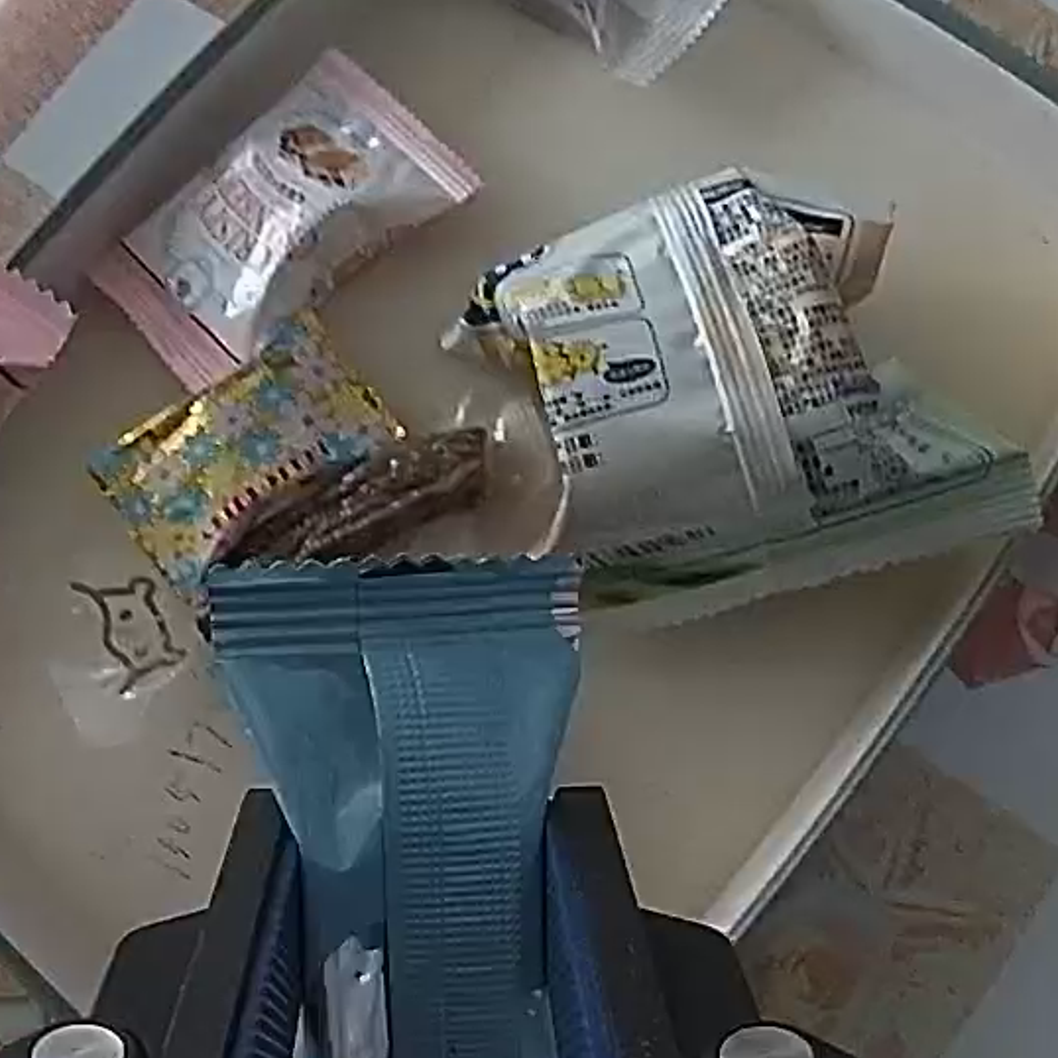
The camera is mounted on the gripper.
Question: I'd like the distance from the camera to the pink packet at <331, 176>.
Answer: 10.3 in

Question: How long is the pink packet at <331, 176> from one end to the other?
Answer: 3.2 in

